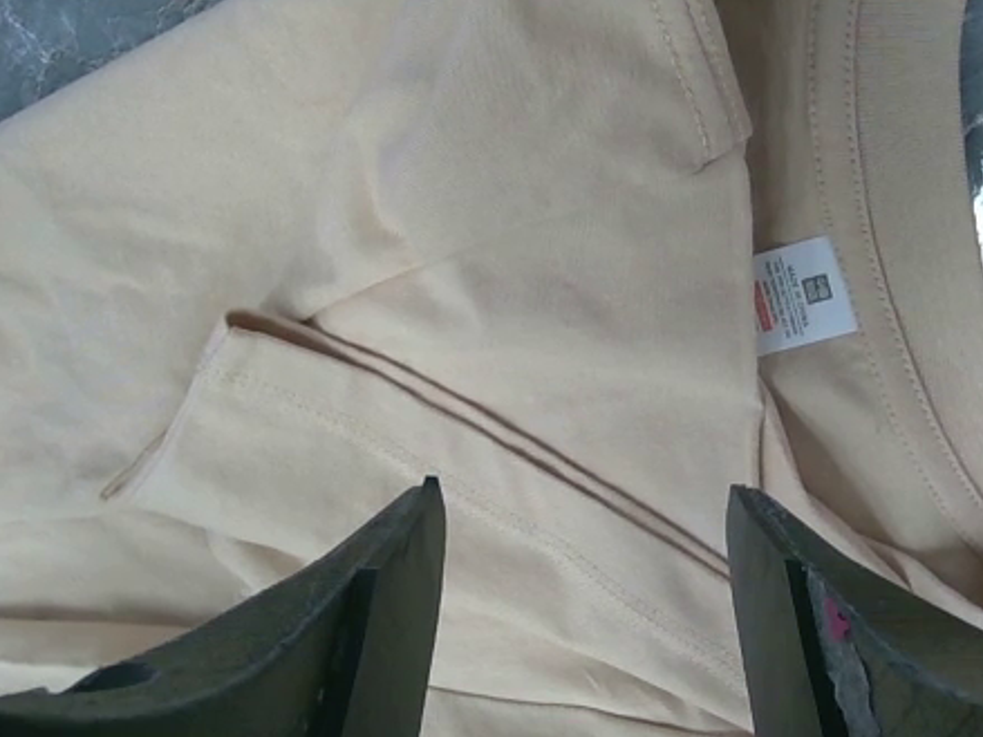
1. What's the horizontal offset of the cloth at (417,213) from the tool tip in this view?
4 centimetres to the left, approximately.
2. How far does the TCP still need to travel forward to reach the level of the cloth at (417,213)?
7 centimetres.
